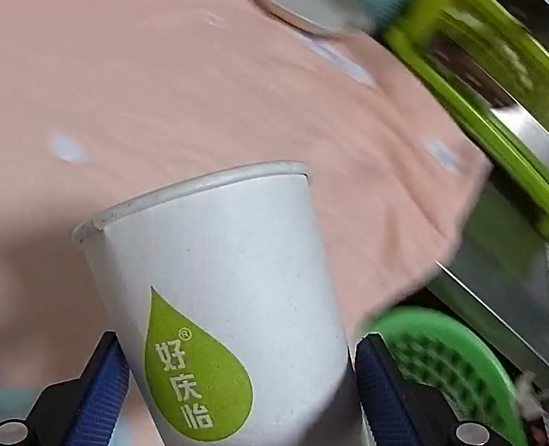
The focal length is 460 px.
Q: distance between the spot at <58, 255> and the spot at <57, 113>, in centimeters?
9.9 centimeters
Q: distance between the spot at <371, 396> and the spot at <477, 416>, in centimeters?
40.8 centimeters
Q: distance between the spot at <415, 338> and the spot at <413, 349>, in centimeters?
2.0 centimeters
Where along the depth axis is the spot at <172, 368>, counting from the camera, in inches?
3.6 inches
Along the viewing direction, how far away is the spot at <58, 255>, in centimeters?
21.1 centimeters
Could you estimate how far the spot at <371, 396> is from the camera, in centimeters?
10.4 centimeters
